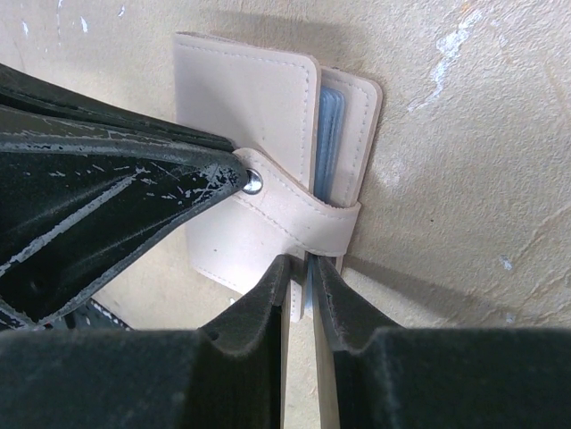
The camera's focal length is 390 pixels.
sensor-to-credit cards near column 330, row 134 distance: 12.7 cm
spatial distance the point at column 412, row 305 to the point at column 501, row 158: 6.3 cm
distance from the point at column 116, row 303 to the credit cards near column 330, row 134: 27.9 cm
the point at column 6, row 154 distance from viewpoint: 10.0 cm
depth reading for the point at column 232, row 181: 13.3 cm
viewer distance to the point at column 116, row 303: 33.3 cm
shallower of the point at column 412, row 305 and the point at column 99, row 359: the point at column 99, row 359
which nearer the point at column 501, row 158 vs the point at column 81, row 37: the point at column 501, row 158
